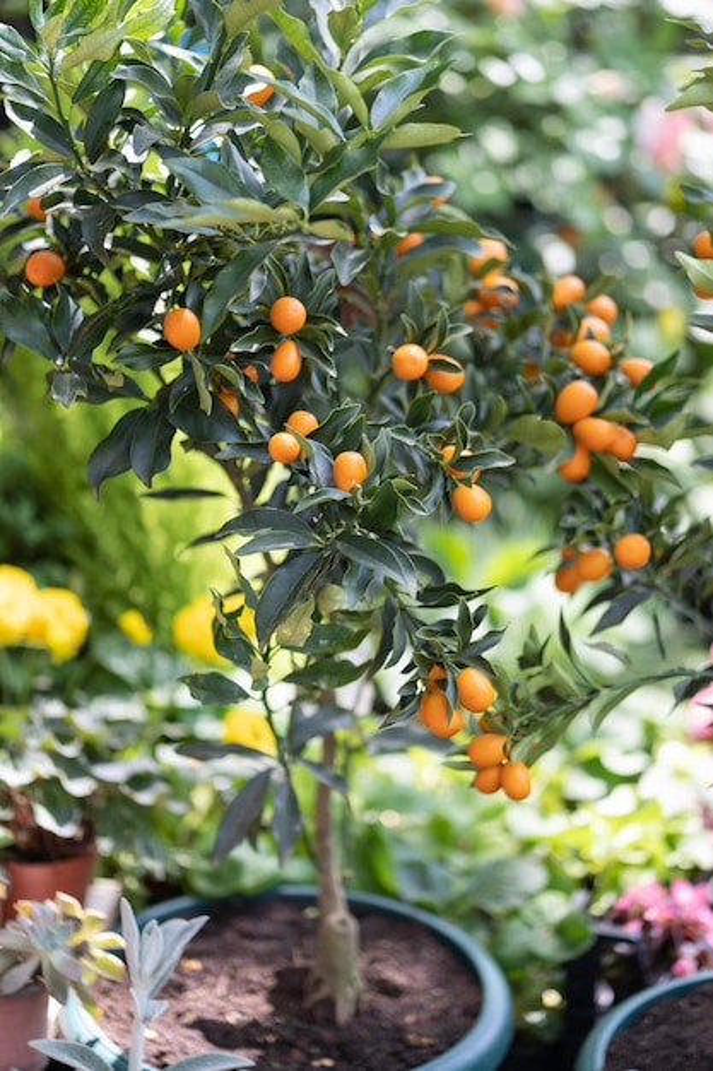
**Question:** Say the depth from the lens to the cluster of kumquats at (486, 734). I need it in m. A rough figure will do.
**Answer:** It's roughly 1.4 meters from the lens.

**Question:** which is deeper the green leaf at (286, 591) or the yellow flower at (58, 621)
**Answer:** The yellow flower lies farther out.

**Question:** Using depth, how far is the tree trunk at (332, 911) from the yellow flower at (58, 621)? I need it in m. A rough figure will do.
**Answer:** Looks like 0.4 meters.

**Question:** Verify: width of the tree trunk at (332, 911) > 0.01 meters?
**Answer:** Yes

